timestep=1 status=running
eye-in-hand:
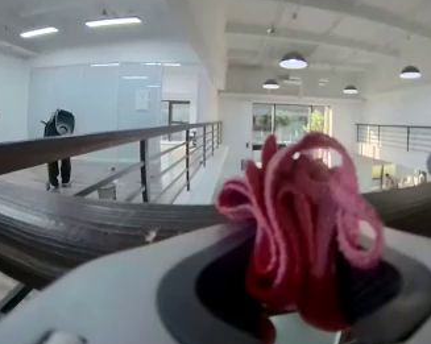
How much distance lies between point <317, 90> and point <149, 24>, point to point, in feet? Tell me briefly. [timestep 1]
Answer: I get 18 feet.
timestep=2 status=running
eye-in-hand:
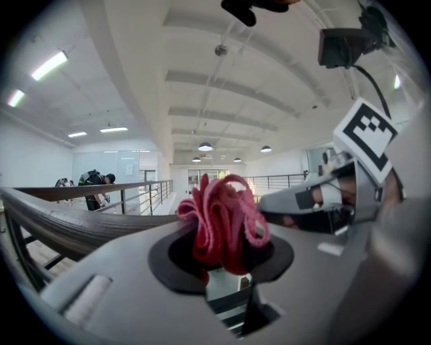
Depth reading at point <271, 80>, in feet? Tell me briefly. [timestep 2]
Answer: Roughly 7 feet from the viewpoint.
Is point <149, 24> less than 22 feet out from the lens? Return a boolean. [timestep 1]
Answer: true
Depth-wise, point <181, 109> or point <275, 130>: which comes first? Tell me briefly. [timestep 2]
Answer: I'd say point <181, 109>.
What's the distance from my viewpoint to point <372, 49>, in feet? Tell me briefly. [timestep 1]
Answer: Around 12 feet.
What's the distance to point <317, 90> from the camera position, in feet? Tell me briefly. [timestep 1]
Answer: I'd estimate 19 feet.
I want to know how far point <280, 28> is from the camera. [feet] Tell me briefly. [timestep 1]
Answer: 13 feet.
